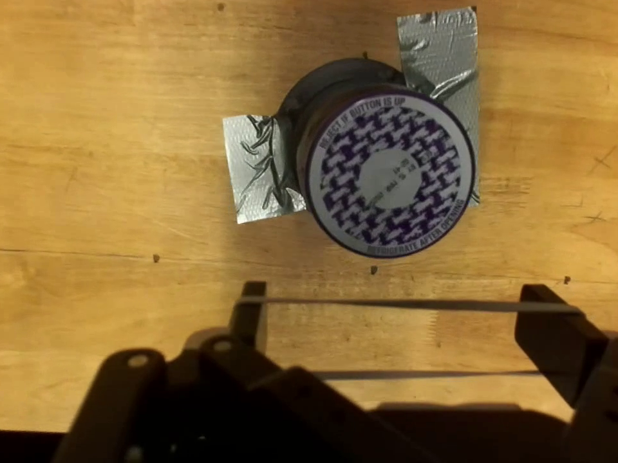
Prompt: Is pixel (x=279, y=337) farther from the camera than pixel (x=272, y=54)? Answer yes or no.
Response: yes

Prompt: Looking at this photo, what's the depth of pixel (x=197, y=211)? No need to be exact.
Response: 320 mm

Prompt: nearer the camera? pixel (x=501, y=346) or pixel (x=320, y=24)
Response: pixel (x=320, y=24)

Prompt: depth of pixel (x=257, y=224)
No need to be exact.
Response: 323 mm

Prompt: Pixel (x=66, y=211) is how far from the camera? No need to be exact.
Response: 320 mm

